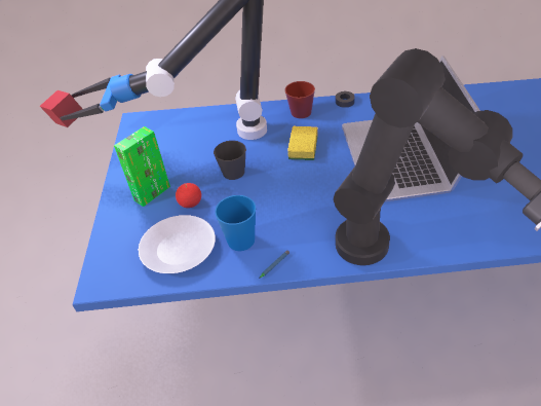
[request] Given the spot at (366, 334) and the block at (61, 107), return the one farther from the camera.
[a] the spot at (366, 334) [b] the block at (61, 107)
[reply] a
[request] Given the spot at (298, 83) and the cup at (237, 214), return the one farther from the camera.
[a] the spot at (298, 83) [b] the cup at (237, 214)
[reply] a
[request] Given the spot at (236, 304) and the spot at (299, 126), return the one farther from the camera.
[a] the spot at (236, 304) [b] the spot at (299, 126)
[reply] a
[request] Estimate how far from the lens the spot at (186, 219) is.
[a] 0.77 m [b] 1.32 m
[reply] b
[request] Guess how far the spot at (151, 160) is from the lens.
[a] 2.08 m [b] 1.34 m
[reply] b
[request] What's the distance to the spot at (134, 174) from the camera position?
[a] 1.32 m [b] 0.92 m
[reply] a
